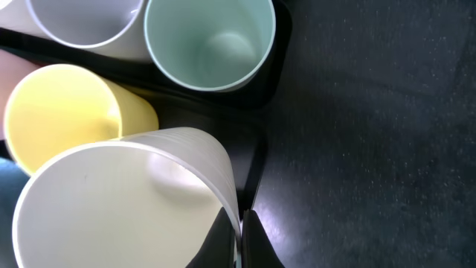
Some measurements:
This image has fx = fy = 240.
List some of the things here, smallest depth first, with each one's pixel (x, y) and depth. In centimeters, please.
1. yellow cup: [54, 109], 15.9 cm
2. black plastic tray: [262, 88], 21.6 cm

